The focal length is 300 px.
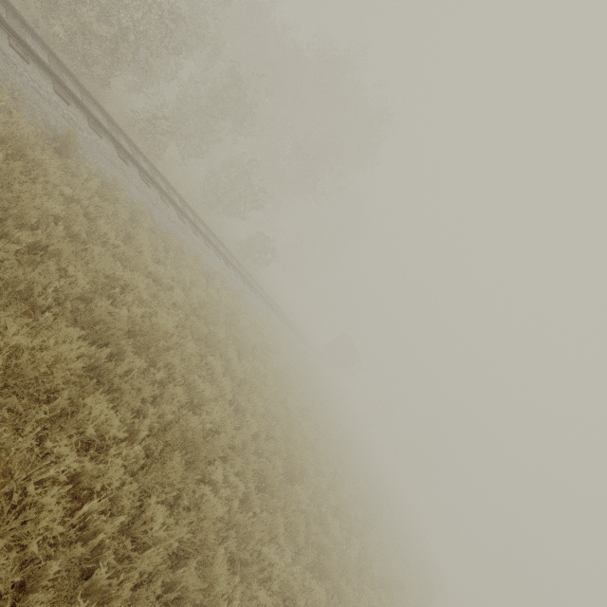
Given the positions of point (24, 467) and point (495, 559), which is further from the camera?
point (495, 559)

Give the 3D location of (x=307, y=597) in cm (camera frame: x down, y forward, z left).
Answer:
(561, 580, -8)

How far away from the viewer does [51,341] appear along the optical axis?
3605 mm

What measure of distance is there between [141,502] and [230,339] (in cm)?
776

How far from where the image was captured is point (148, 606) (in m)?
3.29

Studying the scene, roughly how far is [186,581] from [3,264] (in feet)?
15.4

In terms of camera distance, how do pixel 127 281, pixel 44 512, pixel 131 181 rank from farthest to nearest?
pixel 131 181 > pixel 127 281 > pixel 44 512

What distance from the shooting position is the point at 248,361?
11.7 metres

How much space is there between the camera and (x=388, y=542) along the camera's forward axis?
16016mm

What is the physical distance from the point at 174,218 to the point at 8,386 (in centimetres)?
933

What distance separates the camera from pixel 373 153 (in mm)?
29344

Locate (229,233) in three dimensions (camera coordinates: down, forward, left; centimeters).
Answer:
(-590, 2569, 630)

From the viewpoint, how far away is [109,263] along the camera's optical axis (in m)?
6.27

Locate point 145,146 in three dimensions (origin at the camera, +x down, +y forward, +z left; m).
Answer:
(-7.24, 14.01, 7.29)

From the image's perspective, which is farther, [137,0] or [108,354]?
[137,0]

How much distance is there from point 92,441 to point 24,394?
3.61 feet

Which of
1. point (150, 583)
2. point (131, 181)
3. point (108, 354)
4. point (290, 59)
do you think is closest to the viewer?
point (150, 583)

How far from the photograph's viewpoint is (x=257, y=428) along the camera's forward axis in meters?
8.62

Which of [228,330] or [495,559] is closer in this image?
[228,330]
